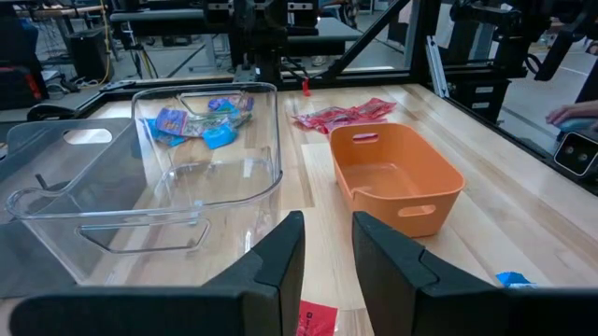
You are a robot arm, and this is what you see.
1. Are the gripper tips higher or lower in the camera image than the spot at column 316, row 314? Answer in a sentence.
The gripper tips are higher in the camera image.
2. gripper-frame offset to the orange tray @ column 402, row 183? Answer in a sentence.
It's 0.110 metres right, 0.083 metres down and 0.242 metres forward in the gripper's frame.
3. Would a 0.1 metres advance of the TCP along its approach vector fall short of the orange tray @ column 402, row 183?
yes
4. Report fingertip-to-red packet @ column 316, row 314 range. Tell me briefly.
Looks like 0.147 metres.
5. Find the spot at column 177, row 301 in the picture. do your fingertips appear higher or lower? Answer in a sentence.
In the picture, the fingertips appear higher than the spot at column 177, row 301.
